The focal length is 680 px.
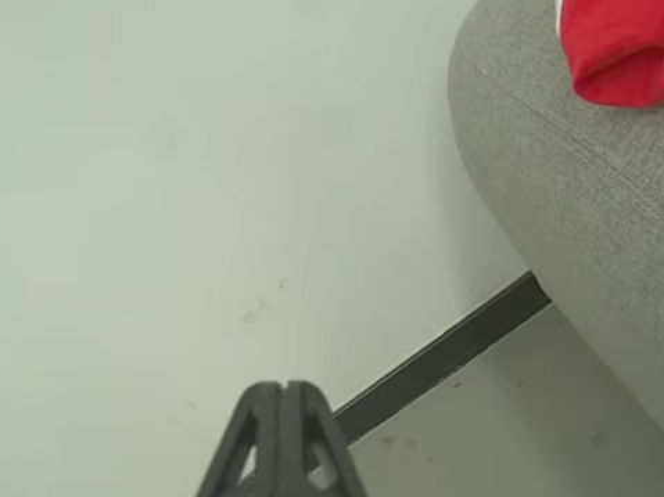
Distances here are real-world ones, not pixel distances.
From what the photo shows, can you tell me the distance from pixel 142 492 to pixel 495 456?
39.3 centimetres

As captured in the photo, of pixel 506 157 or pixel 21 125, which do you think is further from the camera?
pixel 21 125

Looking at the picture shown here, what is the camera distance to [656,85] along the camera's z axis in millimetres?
261

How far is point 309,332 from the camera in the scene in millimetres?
668

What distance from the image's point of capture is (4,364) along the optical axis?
0.63m

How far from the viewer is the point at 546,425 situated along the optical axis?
23.93 inches

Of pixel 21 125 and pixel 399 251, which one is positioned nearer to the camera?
pixel 21 125

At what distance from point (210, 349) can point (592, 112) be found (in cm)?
44.5

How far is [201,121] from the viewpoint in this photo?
55.6cm

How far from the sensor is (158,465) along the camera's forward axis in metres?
0.72

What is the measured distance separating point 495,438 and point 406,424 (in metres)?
0.12

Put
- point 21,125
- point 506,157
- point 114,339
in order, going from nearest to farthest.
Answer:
1. point 506,157
2. point 21,125
3. point 114,339

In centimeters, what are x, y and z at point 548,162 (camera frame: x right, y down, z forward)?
(10.1, -3.9, 33.8)

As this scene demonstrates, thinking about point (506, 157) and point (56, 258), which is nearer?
point (506, 157)

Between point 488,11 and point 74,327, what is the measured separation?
0.43m

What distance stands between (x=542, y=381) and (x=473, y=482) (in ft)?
0.39

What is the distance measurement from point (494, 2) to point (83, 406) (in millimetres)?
509

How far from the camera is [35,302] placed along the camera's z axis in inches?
23.78

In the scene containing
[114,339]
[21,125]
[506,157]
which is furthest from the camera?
[114,339]

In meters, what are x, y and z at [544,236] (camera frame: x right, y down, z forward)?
(0.111, -0.006, 0.369)

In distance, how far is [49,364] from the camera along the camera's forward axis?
0.63 meters

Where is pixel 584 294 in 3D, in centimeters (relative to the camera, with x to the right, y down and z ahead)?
(12.6, 2.3, 34.7)

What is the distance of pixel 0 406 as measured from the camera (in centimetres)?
64.7
